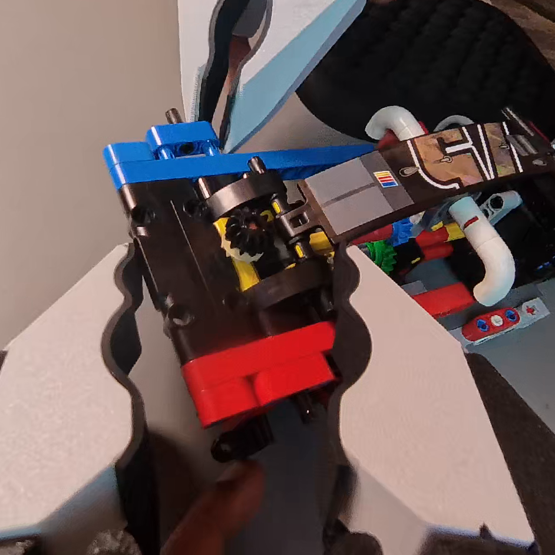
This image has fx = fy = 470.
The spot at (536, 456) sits 7.5 centimeters from the camera.
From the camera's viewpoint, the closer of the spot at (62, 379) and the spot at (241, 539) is the spot at (62, 379).
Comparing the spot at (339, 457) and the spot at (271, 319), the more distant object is the spot at (271, 319).
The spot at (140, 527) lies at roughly 13.3 centimeters from the camera.
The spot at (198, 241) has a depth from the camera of 13.5 centimeters.
